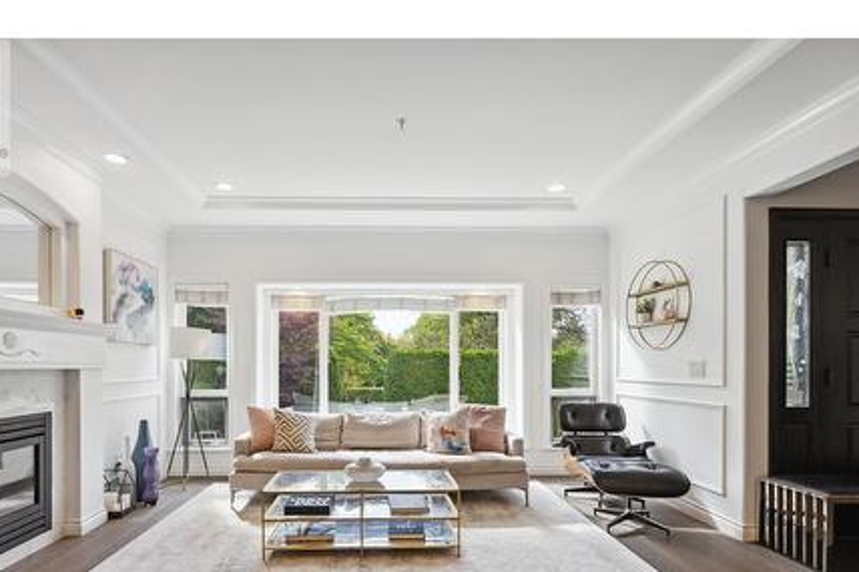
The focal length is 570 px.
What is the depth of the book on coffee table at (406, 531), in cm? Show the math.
Opposite edges: (388, 530), (425, 530)
Physical size ≈ 22.5 cm
Apparent size = 425 - 388 = 37 px
Distance from the camera = focal length × physical size / apparent size = 570 × 22.5 / 37 = 346.6 cm
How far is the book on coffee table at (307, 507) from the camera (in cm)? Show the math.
Opposite edges: (283, 506), (332, 506)
Physical size ≈ 29.8 cm
Apparent size = 332 - 283 = 49 px
Distance from the camera = focal length × physical size / apparent size = 570 × 29.8 / 49 = 346.7 cm
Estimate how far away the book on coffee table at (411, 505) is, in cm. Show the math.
Opposite edges: (388, 504), (428, 504)
Physical size ≈ 25.8 cm
Apparent size = 428 - 388 = 40 px
Distance from the camera = focal length × physical size / apparent size = 570 × 25.8 / 40 = 367.6 cm
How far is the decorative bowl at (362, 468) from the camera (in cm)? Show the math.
Opposite edges: (344, 470), (386, 470)
Physical size ≈ 26.9 cm
Apparent size = 386 - 344 = 42 px
Distance from the camera = focal length × physical size / apparent size = 570 × 26.9 / 42 = 365.1 cm
